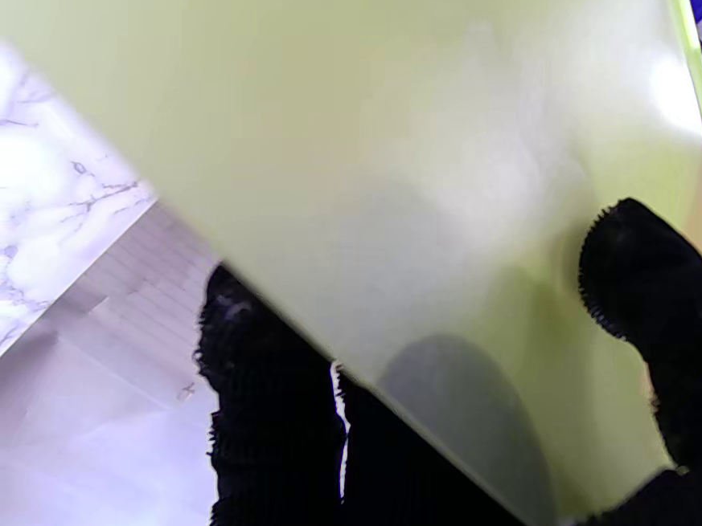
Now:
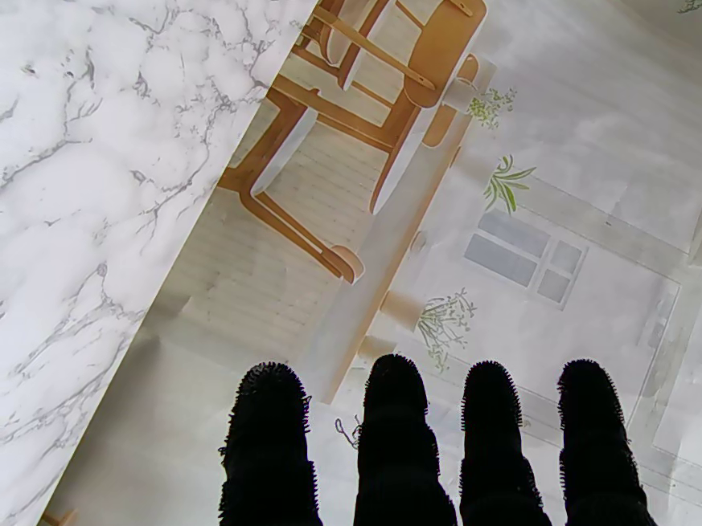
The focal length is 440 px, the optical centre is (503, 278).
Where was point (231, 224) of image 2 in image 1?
[174, 233]
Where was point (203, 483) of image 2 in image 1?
[56, 502]
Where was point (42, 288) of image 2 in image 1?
out of view
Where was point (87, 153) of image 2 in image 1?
[29, 137]
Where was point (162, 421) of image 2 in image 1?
[31, 423]
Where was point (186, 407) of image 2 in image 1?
[64, 413]
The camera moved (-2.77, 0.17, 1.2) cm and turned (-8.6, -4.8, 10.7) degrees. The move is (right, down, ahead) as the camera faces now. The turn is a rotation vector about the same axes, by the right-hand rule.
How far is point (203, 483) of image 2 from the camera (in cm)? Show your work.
In image 1: (56, 502)
Lens distortion: too large to triangulate
Depth by eye ≈ 42.2 cm
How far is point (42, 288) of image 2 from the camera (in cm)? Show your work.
In image 1: out of view, so can't triangulate
Depth by eye ≈ 25.0 cm
